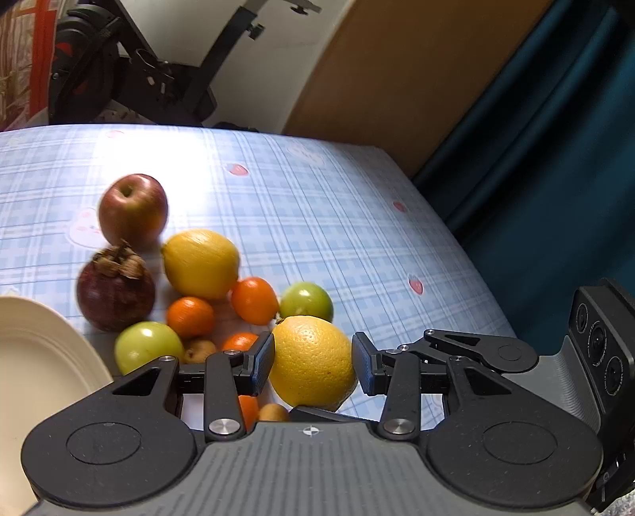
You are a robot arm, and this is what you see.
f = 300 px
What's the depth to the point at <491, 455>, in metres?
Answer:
The depth of the point at <491, 455> is 0.045 metres.
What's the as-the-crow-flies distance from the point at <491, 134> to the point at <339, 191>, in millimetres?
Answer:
The real-world distance between the point at <491, 134> and the point at <339, 191> is approximately 369 millimetres.
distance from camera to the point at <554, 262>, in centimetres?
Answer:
The point at <554, 262> lies at roughly 39.1 centimetres from the camera.
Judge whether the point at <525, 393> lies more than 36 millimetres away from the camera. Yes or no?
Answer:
yes
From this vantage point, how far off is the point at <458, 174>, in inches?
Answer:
The point at <458, 174> has a depth from the camera of 21.8 inches.
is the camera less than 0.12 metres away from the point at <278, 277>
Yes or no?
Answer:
no
